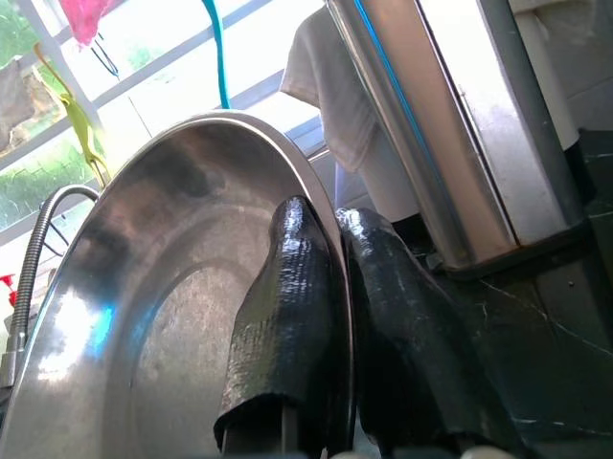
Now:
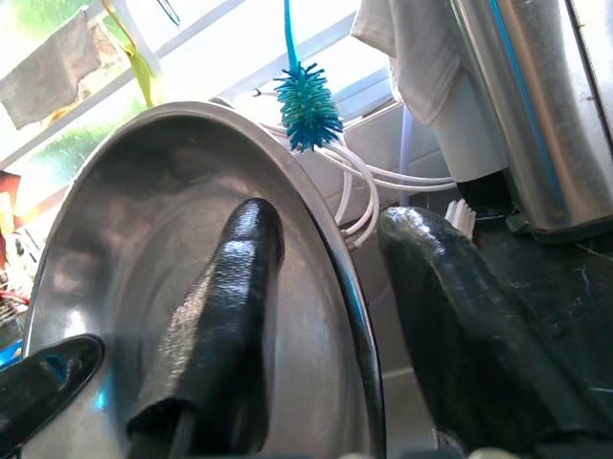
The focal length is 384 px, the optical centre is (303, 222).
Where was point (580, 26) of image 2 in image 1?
[461, 95]
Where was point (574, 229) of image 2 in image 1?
[476, 267]
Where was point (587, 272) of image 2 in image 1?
[486, 306]
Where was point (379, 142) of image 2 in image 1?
hidden
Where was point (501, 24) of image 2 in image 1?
[399, 92]
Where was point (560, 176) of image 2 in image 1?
[461, 220]
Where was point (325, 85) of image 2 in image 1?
hidden
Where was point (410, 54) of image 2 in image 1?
[332, 110]
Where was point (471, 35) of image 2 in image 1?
[377, 100]
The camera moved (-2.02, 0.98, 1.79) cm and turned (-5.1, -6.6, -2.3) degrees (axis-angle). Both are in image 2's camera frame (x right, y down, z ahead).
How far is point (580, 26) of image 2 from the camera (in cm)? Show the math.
Match in image 1: (461, 95)
Lens distortion: small
Without the rotation = (461, 95) rotated by (5.1, 6.6, 2.3) degrees = (529, 55)
Disparity in x = 529 - 580 = -51 px
Pixels from centre = 529 - 303 = 226 px
Depth = (focal length × move right - pixels from centre × move ahead) / disparity = (384 × (-2.02) - 226 × 1.79) / (-51) = (-775.68 - 404.54) / (-51) = -1180.22 / (-51) = 23.1 cm
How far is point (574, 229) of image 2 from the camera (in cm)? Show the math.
Match in image 1: (476, 267)
Lens distortion: small
Without the rotation = (476, 267) rotated by (5.1, 6.6, 2.3) degrees = (529, 242)
Disparity in x = 529 - 574 = -45 px
Pixels from centre = 529 - 303 = 226 px
Depth = (focal length × move right - pixels from centre × move ahead) / disparity = (384 × (-2.02) - 226 × 1.79) / (-45) = (-775.68 - 404.54) / (-45) = -1180.22 / (-45) = 26.2 cm
